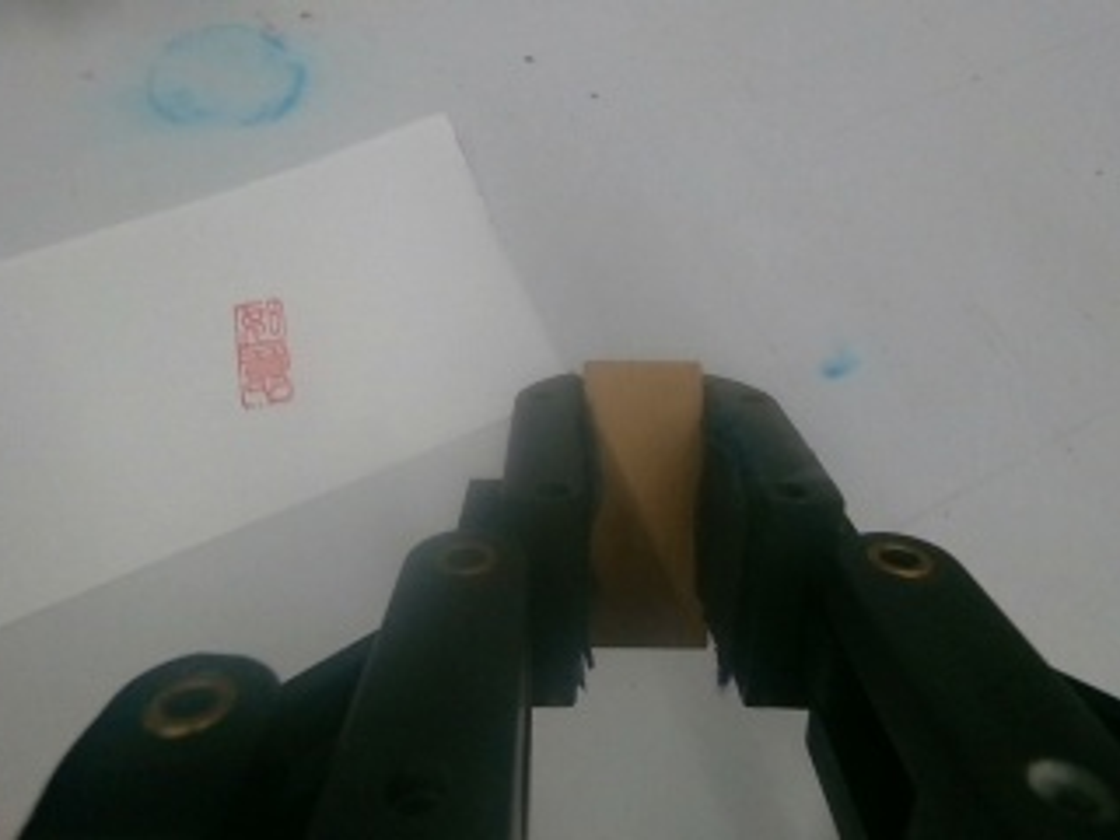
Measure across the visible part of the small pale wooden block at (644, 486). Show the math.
True size ≈ 3.6 cm
Endpoints: (643, 361), (647, 645)
Size in the image = √((647 − 643)² + (645 − 361)²) = 284 px
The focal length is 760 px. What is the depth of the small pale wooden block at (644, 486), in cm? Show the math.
Distance = focal length × true size / size in the image = 760 × 3.6 / 284 = 9.6 cm
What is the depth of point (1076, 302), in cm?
23.3
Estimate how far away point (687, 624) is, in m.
0.096
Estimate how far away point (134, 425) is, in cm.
19.1
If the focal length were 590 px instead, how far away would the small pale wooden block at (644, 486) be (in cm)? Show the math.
Distance = focal length × true size / size in the image = 590 × 3.6 / 284 = 7.5 cm
